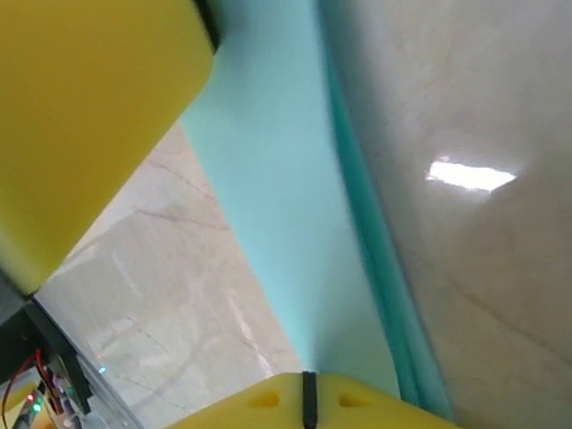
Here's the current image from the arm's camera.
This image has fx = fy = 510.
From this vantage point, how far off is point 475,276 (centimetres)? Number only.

6.4

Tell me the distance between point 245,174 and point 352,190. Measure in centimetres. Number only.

2.6

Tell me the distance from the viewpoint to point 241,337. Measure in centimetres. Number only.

12.9

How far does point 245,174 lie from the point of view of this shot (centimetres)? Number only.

9.3

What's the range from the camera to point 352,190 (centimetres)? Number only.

7.4

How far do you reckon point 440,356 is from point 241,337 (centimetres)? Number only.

6.4

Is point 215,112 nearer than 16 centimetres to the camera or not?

Yep.

